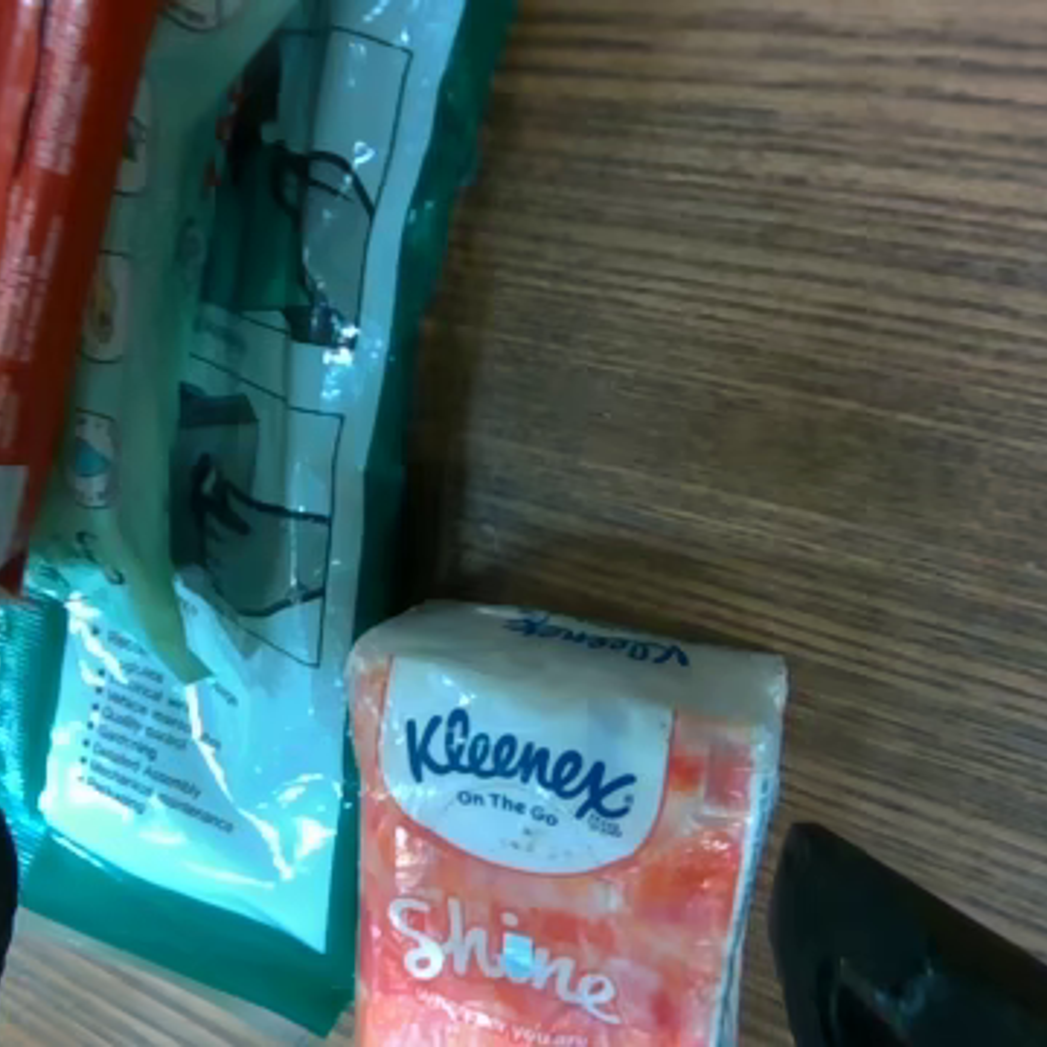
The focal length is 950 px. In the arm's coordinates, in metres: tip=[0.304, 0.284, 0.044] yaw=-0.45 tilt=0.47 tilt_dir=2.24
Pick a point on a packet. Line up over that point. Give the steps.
Packet: at (565, 740)
Going straight down, the gripper lands at: (478, 759)
Error right in the picture ≈ 0.010 m
Error up in the picture ≈ 0.004 m
Picture right, in the arm's axes = (cos(yaw), sin(yaw)) = (cos(-0.45), sin(-0.45)) = (0.900, -0.435)
Picture up, in the arm's axes = (-sin(yaw), cos(yaw)) = (0.435, 0.900)
Move = error right * picture right + error up * picture up = 0.010 * (0.900, -0.435) + 0.004 * (0.435, 0.900) = (0.011, -0.001) m
Goal = tip + move = (0.304, 0.284) + (0.011, -0.001) = (0.315, 0.283) m
Length of the move = sqrt(0.011^2 + (-0.001)^2) = 0.011 m
Lined up before the move (within 0.02 m)? 0.011 < 0.02, so yes
